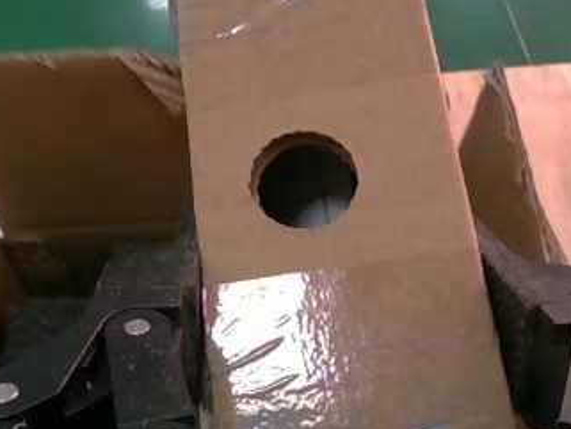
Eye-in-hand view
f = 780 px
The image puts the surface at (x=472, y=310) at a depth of 133 millimetres.
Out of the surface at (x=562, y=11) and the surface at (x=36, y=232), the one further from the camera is the surface at (x=562, y=11).
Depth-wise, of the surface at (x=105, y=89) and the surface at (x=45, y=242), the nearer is the surface at (x=105, y=89).
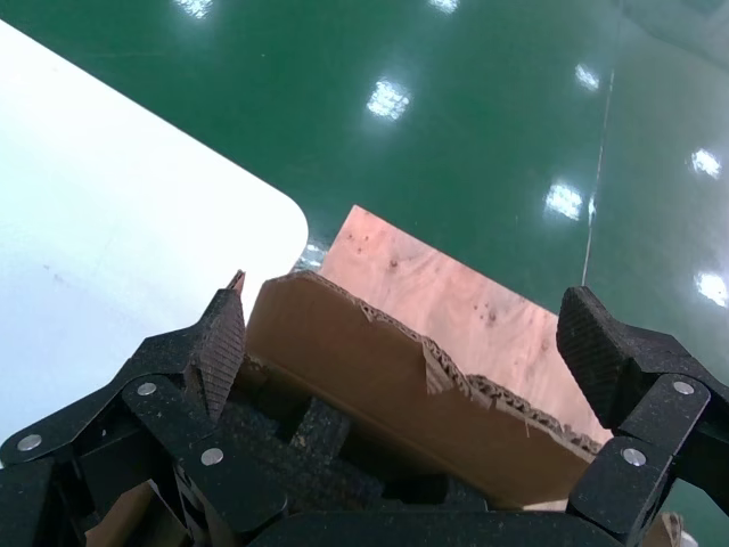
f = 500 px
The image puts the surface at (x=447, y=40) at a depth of 716 millimetres.
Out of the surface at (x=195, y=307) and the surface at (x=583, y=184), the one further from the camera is the surface at (x=583, y=184).
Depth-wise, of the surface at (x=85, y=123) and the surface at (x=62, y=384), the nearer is the surface at (x=62, y=384).
